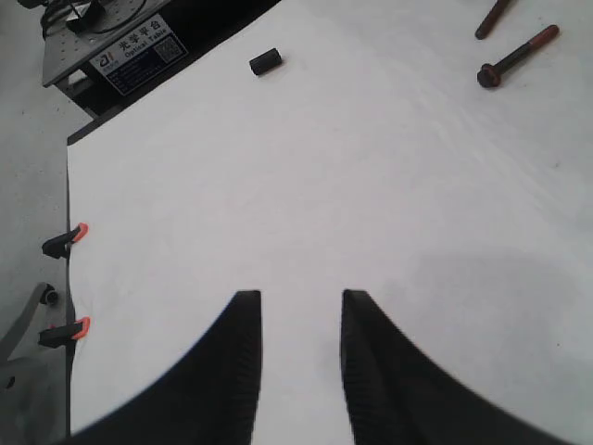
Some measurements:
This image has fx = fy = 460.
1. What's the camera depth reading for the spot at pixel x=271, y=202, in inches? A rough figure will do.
16 inches.
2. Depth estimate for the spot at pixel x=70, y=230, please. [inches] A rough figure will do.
21 inches.
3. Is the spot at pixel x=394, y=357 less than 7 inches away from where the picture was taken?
Yes.
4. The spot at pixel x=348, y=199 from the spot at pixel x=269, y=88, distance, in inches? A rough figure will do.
8 inches.
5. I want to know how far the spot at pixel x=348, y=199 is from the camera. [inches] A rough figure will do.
15 inches.
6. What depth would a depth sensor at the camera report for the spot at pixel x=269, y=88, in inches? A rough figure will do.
20 inches.
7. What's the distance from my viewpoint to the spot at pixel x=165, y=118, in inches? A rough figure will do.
22 inches.
